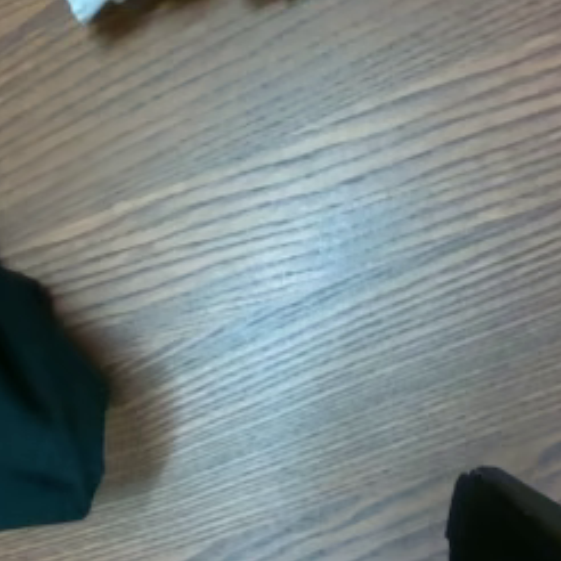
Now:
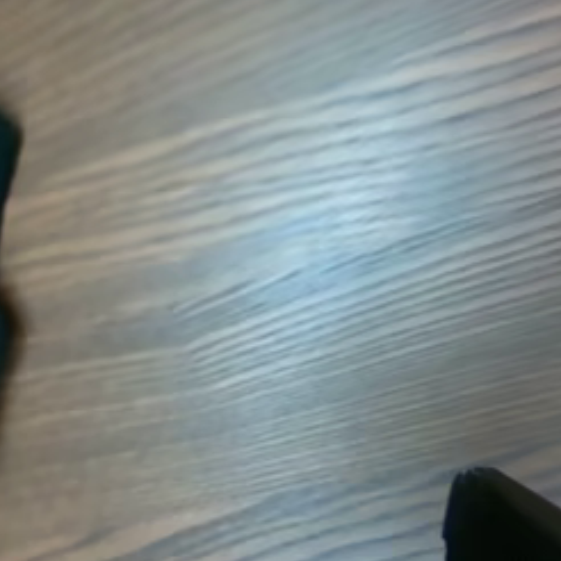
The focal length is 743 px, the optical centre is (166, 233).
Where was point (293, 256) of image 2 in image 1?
[219, 312]
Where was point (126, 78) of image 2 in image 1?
[59, 160]
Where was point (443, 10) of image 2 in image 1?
[335, 86]
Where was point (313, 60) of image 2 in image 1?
[226, 135]
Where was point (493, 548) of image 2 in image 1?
on the gripper
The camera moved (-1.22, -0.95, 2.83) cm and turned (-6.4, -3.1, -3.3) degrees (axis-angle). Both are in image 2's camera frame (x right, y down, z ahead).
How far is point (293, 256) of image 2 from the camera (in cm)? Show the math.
Match in image 1: (219, 312)
Lens distortion: small
Corrected for the turn = (219, 312) rotated by (6.4, 3.1, 3.3) degrees = (257, 233)
Parallax in x = 257 - 293 = -36 px
Pixels from centre = 257 - 166 = 91 px
Depth = (focal length * move right - pixels from centre * move ahead) / parallax = (743 * (-1.22) - 91 * 2.83) / (-36) = (-906.46 - 257.53) / (-36) = -1163.99 / (-36) = 32.3 cm
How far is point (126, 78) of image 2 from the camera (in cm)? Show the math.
Match in image 1: (59, 160)
Lens distortion: small
Corrected for the turn = (59, 160) rotated by (6.4, 3.1, 3.3) degrees = (105, 71)
Parallax in x = 105 - 126 = -21 px
Pixels from centre = 105 - 166 = -61 px
Depth = (focal length * move right - pixels from centre * move ahead) / parallax = (743 * (-1.22) - (-61) * 2.83) / (-21) = (-906.46 - (-172.63)) / (-21) = -733.83 / (-21) = 34.9 cm
